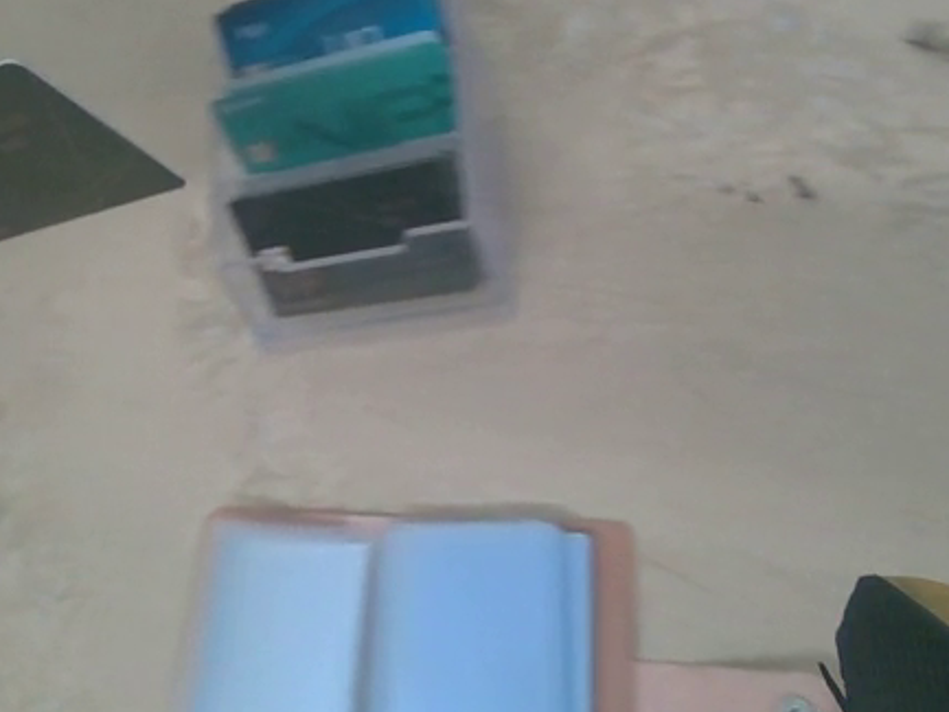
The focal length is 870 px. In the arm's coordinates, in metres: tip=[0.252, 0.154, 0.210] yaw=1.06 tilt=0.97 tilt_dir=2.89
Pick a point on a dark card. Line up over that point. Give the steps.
Dark card: pixel (42, 163)
Where the gripper would land: (643, 689)
Offset right in the image ≈ -0.103 m
Offset up in the image ≈ 0.105 m
Image right, in the arm's axes = (cos(yaw), sin(yaw)) = (cos(1.06), sin(1.06)) = (0.489, 0.872)
Image up, in the arm's axes = (-sin(yaw), cos(yaw)) = (-0.872, 0.489)
Move = offset right · image right + offset up · image up = -0.103 · (0.489, 0.872) + 0.105 · (-0.872, 0.489) = (-0.142, -0.038) m
New position = tip + move = (0.252, 0.154) + (-0.142, -0.038) = (0.110, 0.116) m
Length of the move = √((-0.142)² + (-0.038)²) = 0.147 m
Already lined up (within 0.02 m)? 0.147 ≥ 0.02, so no
